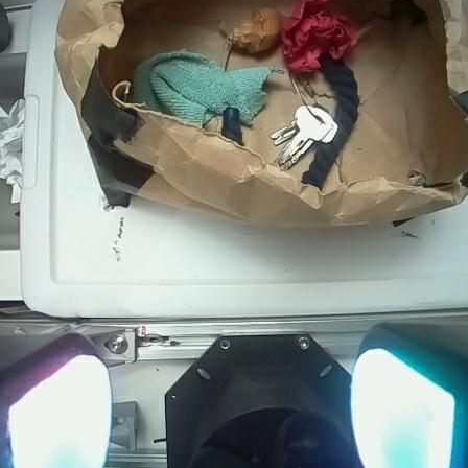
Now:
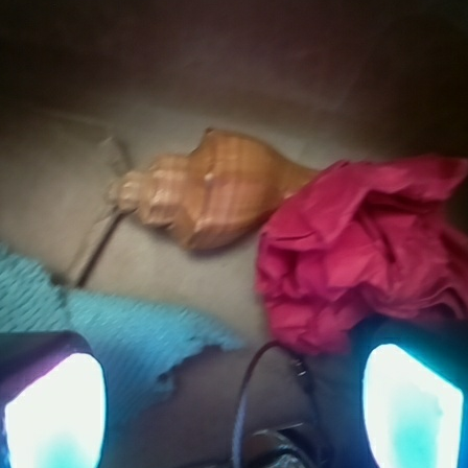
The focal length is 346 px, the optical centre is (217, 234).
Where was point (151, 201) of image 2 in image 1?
[245, 33]
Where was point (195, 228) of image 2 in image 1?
[261, 37]
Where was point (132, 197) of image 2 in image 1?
[237, 35]
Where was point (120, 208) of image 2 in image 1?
[233, 42]
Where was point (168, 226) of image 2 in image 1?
[251, 43]
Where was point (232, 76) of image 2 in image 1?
out of view
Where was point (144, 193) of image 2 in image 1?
[242, 31]
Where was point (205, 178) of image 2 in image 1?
[260, 20]
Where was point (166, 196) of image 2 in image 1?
[249, 31]
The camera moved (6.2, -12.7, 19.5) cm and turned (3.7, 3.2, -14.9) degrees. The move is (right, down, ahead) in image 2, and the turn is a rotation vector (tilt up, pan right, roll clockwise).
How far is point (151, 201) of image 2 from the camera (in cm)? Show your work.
In image 1: (245, 33)
Lens distortion: too large to triangulate
Depth: about 8.8 cm
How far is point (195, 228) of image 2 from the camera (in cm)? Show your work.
In image 1: (261, 37)
Lens distortion: too large to triangulate
Depth: about 8.8 cm
